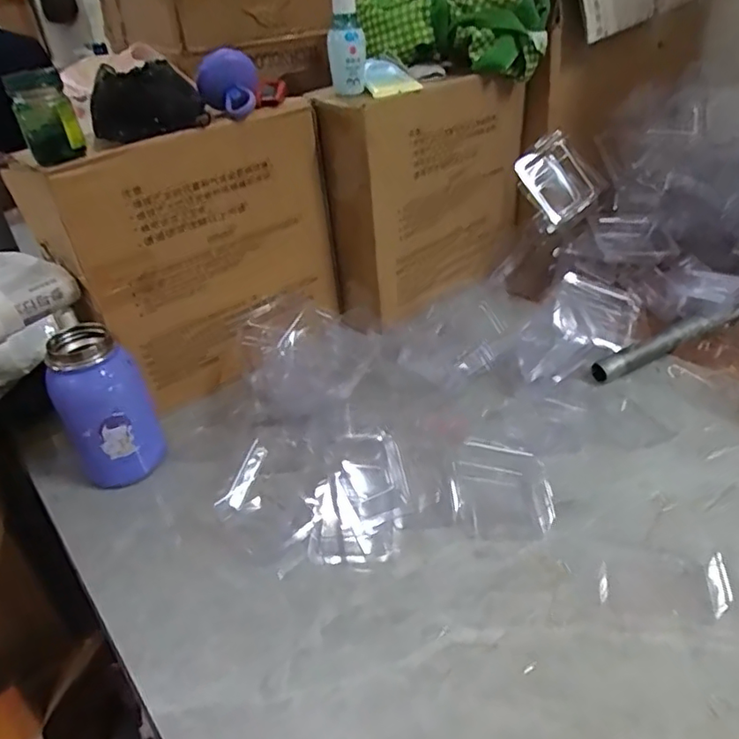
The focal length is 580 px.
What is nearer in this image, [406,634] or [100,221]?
[406,634]

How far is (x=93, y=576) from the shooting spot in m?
0.48

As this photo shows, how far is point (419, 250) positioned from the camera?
0.73 metres

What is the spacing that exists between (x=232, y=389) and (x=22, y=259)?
25.0 centimetres

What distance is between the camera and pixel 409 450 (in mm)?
548

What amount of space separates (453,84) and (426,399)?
0.36m

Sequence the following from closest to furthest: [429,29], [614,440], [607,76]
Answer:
[614,440], [429,29], [607,76]

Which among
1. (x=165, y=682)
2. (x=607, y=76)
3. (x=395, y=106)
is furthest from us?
(x=607, y=76)

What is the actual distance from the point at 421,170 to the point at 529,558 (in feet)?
1.47

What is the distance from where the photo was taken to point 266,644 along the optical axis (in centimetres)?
40.9

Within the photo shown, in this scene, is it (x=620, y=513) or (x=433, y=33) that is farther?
(x=433, y=33)

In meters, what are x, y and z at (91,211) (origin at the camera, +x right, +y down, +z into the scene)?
(-0.239, -0.136, 0.502)

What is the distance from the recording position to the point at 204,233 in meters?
0.59

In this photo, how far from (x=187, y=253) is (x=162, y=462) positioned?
0.683 ft

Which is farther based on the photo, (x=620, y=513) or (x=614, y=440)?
(x=614, y=440)

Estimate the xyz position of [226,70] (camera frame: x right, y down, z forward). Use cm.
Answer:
(-14.2, -29.6, 57.8)

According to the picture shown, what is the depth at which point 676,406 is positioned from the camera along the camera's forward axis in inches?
23.37

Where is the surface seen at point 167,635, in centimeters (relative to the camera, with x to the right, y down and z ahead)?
(-14.6, 19.2, 42.1)

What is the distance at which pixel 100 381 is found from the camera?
0.49 m

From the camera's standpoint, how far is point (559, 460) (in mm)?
531

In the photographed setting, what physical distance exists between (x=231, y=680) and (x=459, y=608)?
0.536ft

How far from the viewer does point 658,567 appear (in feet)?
1.42

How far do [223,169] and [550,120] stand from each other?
43.6 centimetres
